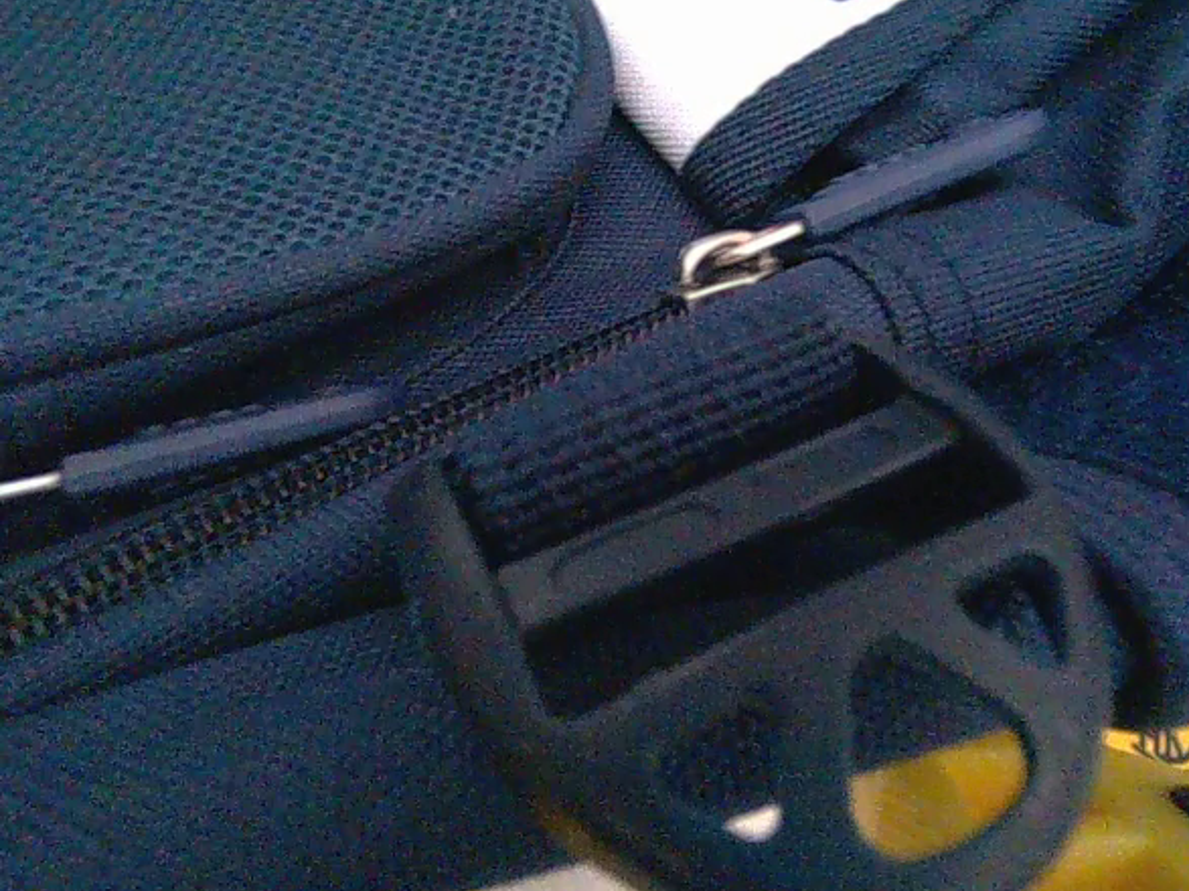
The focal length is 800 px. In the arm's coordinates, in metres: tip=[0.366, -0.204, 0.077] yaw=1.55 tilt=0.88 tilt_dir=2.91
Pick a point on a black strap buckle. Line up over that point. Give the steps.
Black strap buckle: at (588, 754)
Going straight down, the gripper lands at: (662, 714)
Error right in the image ≈ -0.014 m
Error up in the image ≈ -0.005 m
Image right, in the arm's axes = (cos(yaw), sin(yaw)) = (cos(1.55), sin(1.55)) = (0.021, 1.000)
Image up, in the arm's axes = (-sin(yaw), cos(yaw)) = (-1.000, 0.021)
Move = error right × image right + error up × image up = -0.014 × (0.021, 1.000) + (-0.005) × (-1.000, 0.021) = (0.005, -0.014) m
Target = tip + move = (0.366, -0.204) + (0.005, -0.014) = (0.371, -0.218) m
Length of the move = √(0.005² + (-0.014)²) = 0.015 m
Lined up before the move (within 0.02 m)? 0.015 < 0.02, so yes
